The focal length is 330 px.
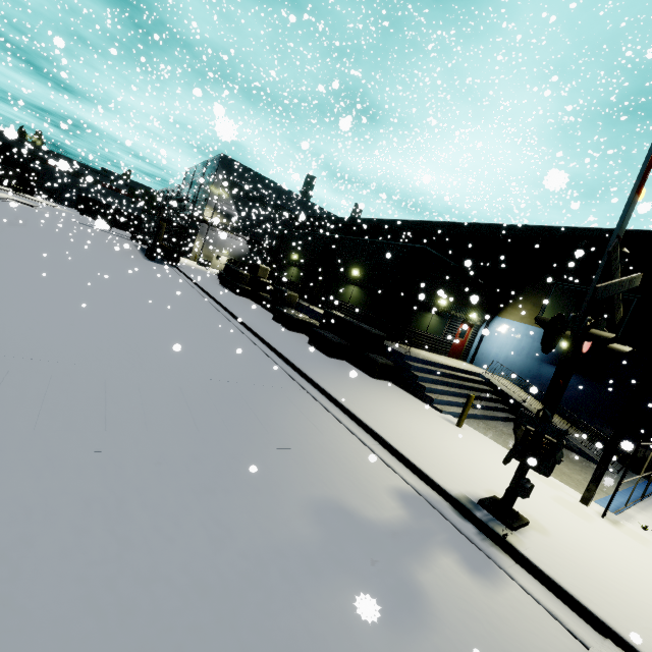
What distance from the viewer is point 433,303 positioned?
59.2 feet

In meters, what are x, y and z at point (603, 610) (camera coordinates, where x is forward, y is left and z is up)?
(4.46, -3.80, -3.90)

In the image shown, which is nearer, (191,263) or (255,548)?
(255,548)

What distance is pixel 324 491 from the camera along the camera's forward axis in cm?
535

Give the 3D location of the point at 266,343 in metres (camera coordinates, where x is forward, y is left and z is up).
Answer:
(13.38, 2.45, -0.73)

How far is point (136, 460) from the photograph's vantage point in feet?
14.9

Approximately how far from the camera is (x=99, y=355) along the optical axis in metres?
7.34

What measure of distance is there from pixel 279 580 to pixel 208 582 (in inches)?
29.9

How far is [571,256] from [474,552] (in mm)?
19299

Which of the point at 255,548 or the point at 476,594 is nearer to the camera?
the point at 255,548

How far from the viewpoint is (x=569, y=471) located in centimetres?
1104

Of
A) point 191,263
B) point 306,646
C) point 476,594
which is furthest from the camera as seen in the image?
point 191,263

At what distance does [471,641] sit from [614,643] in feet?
7.47

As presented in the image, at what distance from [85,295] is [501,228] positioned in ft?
74.4

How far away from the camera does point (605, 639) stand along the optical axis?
428 cm

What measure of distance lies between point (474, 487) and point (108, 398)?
7.39 meters

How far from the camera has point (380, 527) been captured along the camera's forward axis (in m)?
5.00

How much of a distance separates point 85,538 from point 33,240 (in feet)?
71.6

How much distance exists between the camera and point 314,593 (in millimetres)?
3531

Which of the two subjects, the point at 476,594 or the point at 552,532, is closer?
the point at 476,594

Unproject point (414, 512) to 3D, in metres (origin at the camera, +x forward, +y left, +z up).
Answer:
(5.68, -1.54, -3.26)

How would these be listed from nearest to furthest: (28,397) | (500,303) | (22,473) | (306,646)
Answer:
(306,646), (22,473), (28,397), (500,303)

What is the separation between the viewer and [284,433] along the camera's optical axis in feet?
22.4
